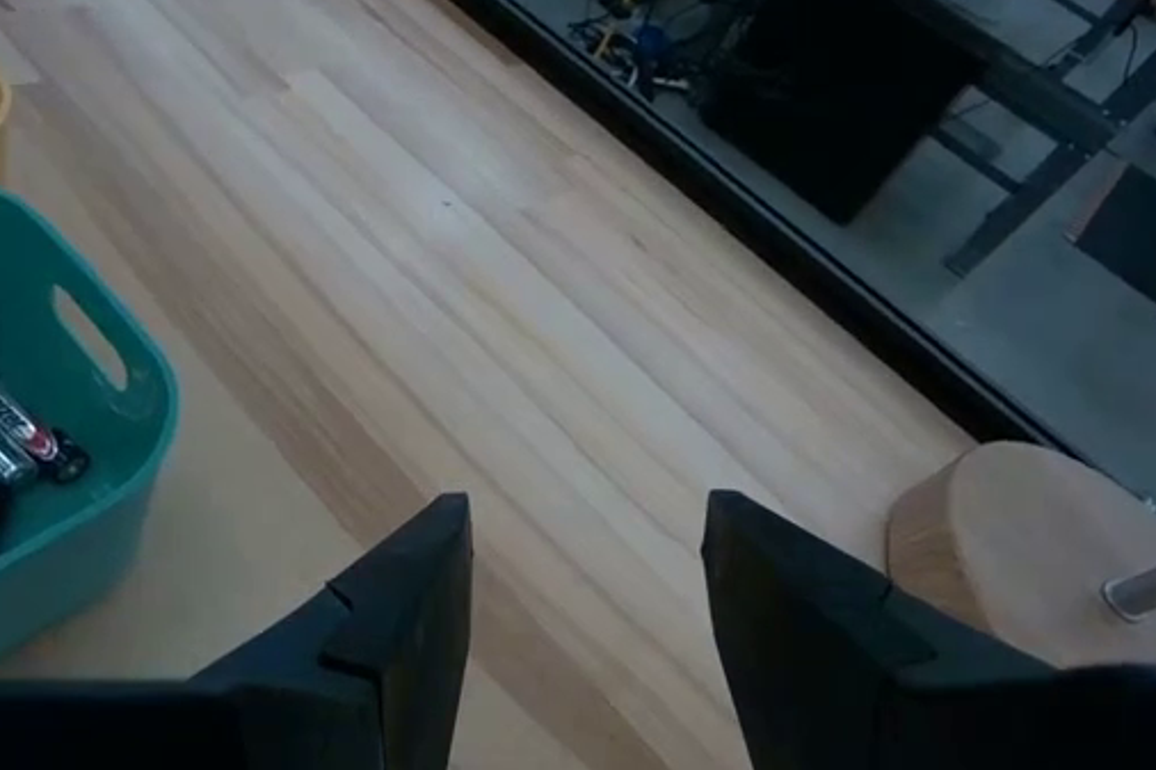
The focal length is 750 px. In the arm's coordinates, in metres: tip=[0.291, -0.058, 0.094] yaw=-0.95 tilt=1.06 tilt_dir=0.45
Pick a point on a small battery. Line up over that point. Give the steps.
Small battery: pixel (60, 458)
Spot straight below the gripper: (416, 726)
Offset right in the image ≈ -0.103 m
Offset up in the image ≈ 0.055 m
Image right, in the arm's axes = (cos(yaw), sin(yaw)) = (cos(-0.95), sin(-0.95)) = (0.582, -0.813)
Image up, in the arm's axes = (-sin(yaw), cos(yaw)) = (0.813, 0.582)
Move = offset right × image right + offset up × image up = -0.103 × (0.582, -0.813) + 0.055 × (0.813, 0.582) = (-0.015, 0.116) m
Target = tip + move = (0.291, -0.058) + (-0.015, 0.116) = (0.276, 0.058) m
Distance to move = √((-0.015)² + 0.116²) = 0.117 m
Lined up to begin with (within 0.02 m)? 0.117 ≥ 0.02, so no
